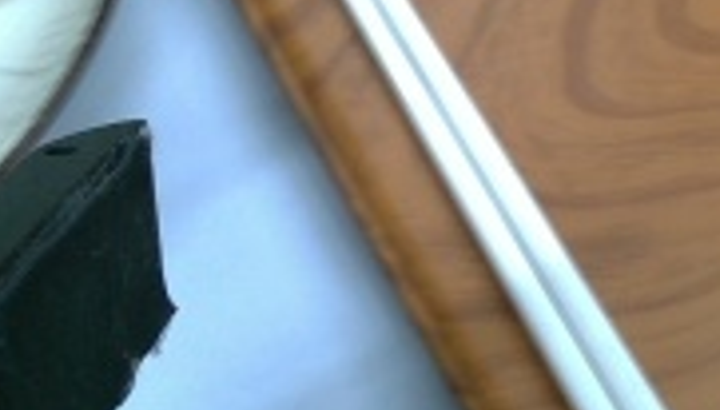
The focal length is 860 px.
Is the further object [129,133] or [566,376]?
[566,376]

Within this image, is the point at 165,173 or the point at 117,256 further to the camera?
the point at 165,173

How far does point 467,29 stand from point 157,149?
66mm

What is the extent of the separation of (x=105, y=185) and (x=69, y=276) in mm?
11

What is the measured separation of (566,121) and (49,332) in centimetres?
11.7

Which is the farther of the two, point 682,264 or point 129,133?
point 682,264

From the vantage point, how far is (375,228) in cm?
15.4

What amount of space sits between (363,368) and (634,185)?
0.063 metres

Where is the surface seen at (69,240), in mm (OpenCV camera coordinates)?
(-27, 3, 84)

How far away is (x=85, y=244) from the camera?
87mm

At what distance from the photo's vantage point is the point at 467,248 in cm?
16.2

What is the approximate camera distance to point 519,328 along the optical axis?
6.21 inches

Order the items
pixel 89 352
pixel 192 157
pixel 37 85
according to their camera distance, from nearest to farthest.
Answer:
pixel 89 352, pixel 37 85, pixel 192 157

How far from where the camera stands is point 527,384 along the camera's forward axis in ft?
0.507

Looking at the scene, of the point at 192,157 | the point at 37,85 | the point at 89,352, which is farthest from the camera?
the point at 192,157

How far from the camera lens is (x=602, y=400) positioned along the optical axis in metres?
0.152

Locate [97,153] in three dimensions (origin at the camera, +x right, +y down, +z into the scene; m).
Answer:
(-0.028, -0.006, 0.095)

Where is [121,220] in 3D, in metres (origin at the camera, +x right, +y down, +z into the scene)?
(-0.025, 0.002, 0.095)

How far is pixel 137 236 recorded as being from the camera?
99 mm

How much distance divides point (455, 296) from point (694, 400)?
48 mm

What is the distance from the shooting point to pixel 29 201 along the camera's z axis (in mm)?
86

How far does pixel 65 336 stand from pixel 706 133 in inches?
5.27

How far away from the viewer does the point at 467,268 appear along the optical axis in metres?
0.161
